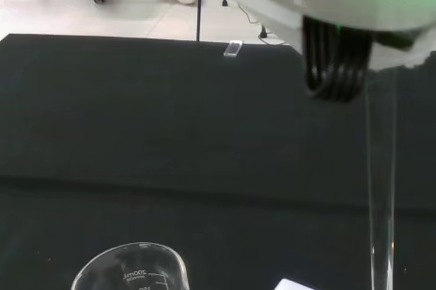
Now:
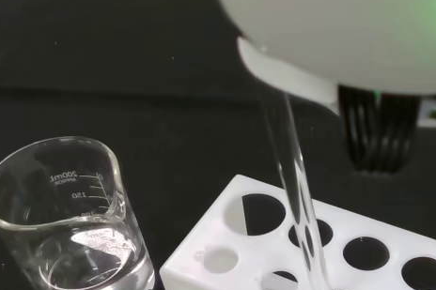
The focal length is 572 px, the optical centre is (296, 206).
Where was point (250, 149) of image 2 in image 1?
[286, 243]
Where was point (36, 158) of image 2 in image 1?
[116, 257]
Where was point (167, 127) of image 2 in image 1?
[213, 220]
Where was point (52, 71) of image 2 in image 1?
[111, 166]
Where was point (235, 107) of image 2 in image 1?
[273, 203]
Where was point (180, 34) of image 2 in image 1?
[224, 134]
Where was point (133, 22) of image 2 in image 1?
[183, 121]
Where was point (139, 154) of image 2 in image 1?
[188, 245]
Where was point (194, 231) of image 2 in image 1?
out of view
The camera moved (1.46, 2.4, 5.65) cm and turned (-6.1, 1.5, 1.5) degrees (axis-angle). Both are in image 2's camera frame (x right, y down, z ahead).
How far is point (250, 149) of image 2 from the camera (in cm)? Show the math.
In image 1: (286, 243)
Lens distortion: small
Corrected for the turn = (286, 243) rotated by (6.1, -1.5, -1.5) degrees = (271, 182)
Shift in y = 182 - 149 = 33 px
Pixels from centre = 182 - 206 = -24 px
Depth = (focal length * move down - pixels from centre * move ahead) / shift = (572 * 2.4 - (-24) * 5.65) / 33 = (1372.8 - (-135.6)) / 33 = 1508.4 / 33 = 45.7 cm
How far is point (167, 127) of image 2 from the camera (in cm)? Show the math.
In image 1: (213, 220)
Lens distortion: small
Corrected for the turn = (213, 220) rotated by (6.1, -1.5, -1.5) degrees = (197, 161)
Shift in y = 161 - 127 = 34 px
Pixels from centre = 161 - 206 = -45 px
Depth = (focal length * move down - pixels from centre * move ahead) / shift = (572 * 2.4 - (-45) * 5.65) / 34 = (1372.8 - (-254.25)) / 34 = 1627.05 / 34 = 47.9 cm
